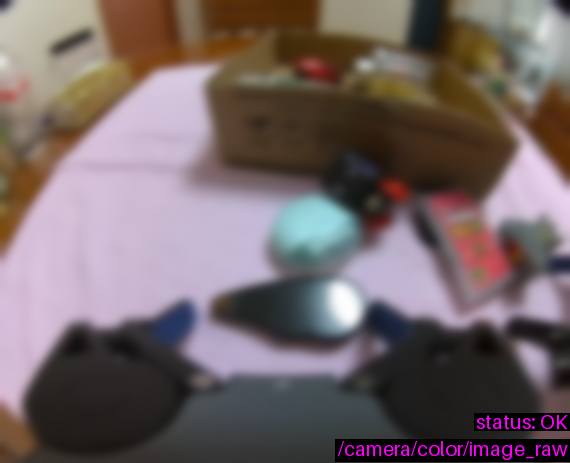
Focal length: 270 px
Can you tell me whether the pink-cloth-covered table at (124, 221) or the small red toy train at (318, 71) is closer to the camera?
pink-cloth-covered table
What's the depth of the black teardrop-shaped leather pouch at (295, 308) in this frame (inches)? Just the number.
5.5
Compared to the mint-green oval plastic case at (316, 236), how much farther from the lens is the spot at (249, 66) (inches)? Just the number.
2.9
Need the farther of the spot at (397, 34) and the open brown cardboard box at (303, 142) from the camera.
spot at (397, 34)
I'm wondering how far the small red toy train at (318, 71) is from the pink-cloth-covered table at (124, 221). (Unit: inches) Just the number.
10.1
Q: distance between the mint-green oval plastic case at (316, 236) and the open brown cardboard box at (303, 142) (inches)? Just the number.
3.1
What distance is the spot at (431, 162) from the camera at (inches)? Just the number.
6.9
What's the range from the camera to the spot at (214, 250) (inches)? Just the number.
6.8
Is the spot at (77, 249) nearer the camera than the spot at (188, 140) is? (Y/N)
Y
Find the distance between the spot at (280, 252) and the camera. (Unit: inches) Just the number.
6.2
